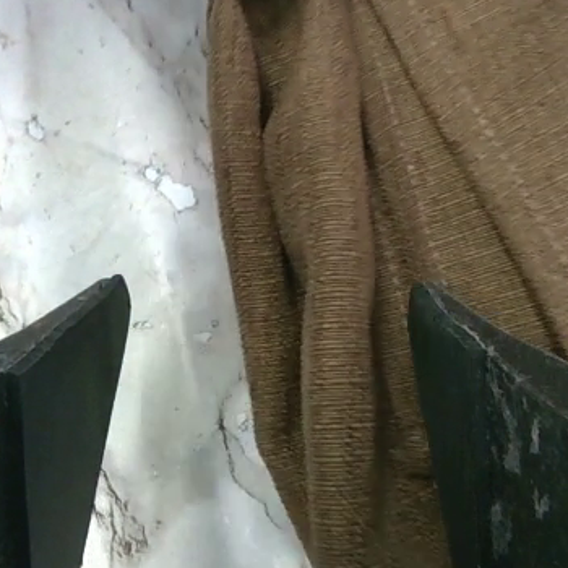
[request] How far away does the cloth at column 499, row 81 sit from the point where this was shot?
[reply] That's 15.0 cm.
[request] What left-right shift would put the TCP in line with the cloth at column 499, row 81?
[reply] My estimate is 5.6 cm right.
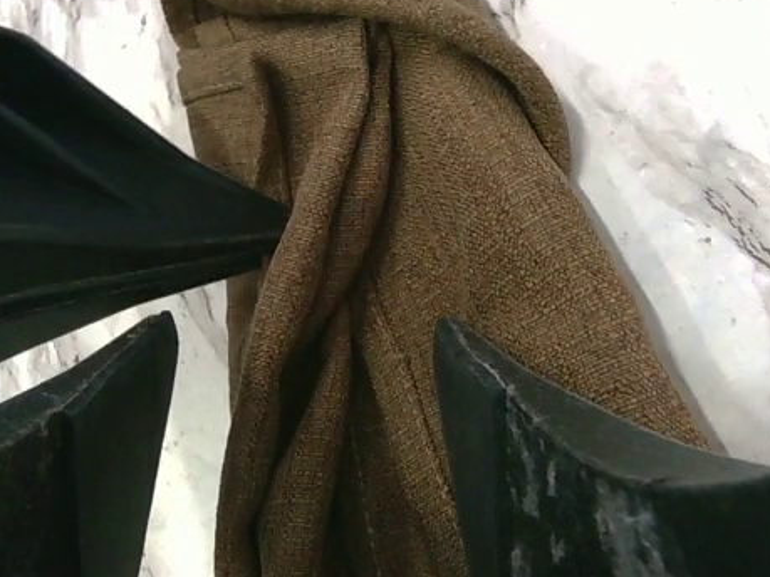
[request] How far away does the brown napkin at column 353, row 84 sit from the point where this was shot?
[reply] That's 14.8 cm.
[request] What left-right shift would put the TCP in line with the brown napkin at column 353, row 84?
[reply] My estimate is 1.2 cm right.
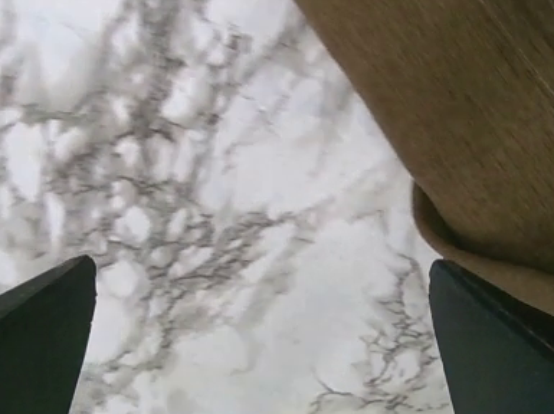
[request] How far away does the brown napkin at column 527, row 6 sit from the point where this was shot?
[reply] That's 20.0 cm.
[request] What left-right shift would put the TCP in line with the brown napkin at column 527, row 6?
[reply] My estimate is 9.3 cm right.
